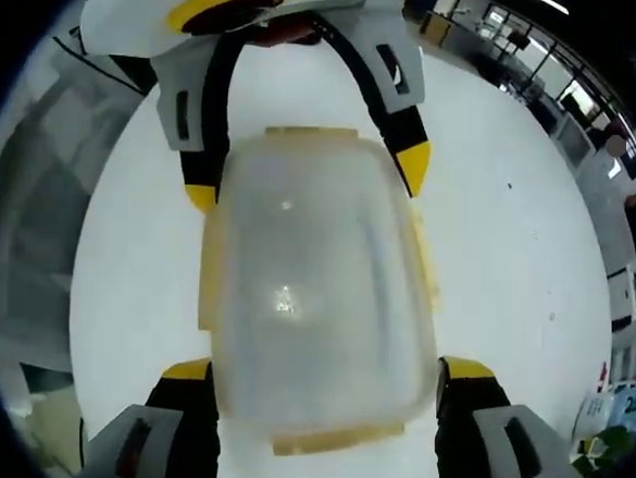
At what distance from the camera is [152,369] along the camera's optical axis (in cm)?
13.0

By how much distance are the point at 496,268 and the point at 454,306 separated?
8.3 centimetres

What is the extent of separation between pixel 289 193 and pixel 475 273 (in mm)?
196

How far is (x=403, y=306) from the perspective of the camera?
14.5 cm

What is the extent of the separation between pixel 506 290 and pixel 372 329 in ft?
0.61

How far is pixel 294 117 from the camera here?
0.25 metres

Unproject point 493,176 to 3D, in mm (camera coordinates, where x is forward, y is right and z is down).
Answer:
(261, 258, -97)

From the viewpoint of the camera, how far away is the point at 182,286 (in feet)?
0.53

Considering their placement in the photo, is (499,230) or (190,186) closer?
(190,186)

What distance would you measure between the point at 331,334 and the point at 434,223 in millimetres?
153

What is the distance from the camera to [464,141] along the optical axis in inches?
11.16

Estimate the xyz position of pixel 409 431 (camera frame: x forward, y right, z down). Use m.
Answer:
(0.131, 0.075, 0.160)

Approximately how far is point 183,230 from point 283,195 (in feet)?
0.32

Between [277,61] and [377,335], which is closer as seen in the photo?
[377,335]

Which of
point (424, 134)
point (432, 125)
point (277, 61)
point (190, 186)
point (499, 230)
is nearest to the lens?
point (424, 134)

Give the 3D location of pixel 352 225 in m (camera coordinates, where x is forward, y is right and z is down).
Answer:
(0.165, 0.025, -0.009)

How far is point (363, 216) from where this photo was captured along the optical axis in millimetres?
169

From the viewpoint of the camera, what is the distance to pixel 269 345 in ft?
0.41

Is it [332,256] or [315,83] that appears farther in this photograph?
[315,83]

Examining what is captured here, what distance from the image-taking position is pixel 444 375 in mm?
81

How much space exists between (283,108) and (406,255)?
226 mm

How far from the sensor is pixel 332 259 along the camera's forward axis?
0.15 m

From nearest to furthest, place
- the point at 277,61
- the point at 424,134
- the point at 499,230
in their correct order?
the point at 424,134 → the point at 499,230 → the point at 277,61
